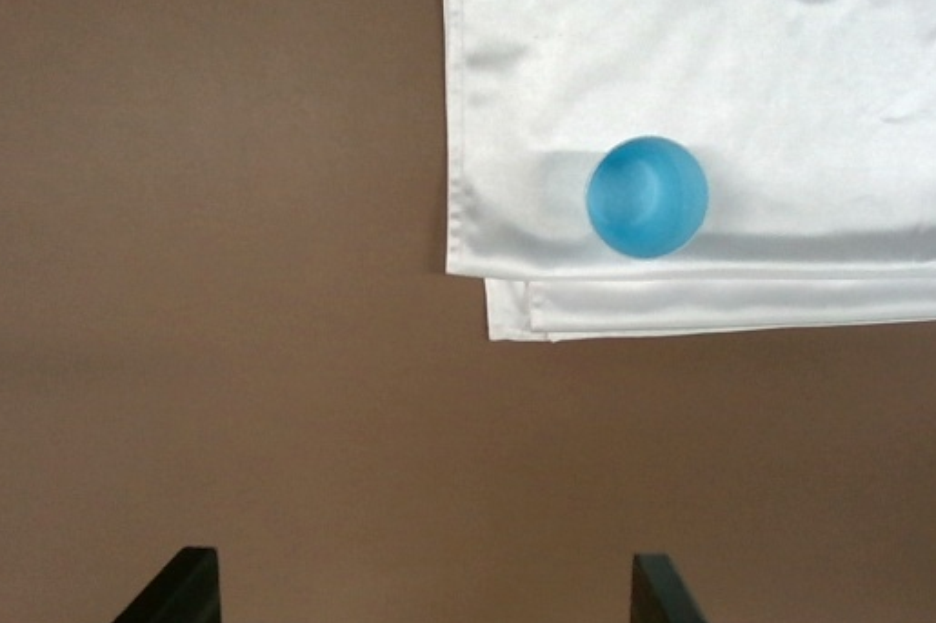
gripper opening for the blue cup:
3.0 inches
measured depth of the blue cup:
17.7 inches
